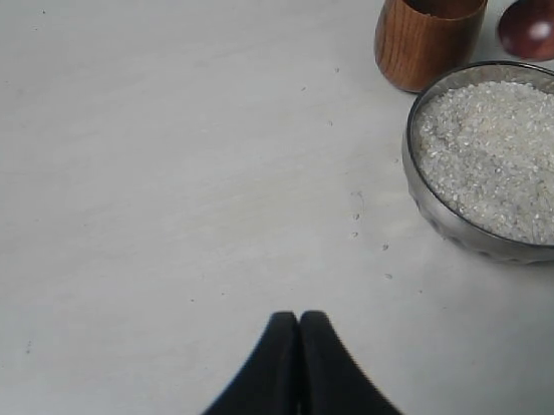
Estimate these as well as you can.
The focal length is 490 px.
### How close are the fingertips to the bowl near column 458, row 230, distance-wise, in metres? A rough figure will do.
From the fingertips, the distance to the bowl comes to 0.19 m.

### With 0.11 m more along my pointing direction, would I still be short of the cup?
Yes

### Test item: indicate whether the cup is located left or right of the gripper.
With the gripper as reference, the cup sits to the right.

